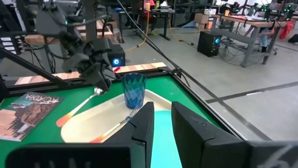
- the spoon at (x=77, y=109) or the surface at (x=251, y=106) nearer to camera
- That would be the spoon at (x=77, y=109).
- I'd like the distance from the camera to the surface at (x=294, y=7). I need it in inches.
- About 128.2 inches.
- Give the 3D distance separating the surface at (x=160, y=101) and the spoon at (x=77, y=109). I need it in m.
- 0.312 meters or so.
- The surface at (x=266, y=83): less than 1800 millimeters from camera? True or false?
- false
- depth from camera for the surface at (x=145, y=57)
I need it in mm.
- Around 3444 millimeters.
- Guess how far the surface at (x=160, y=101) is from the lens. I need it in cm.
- Around 62.6 centimeters.
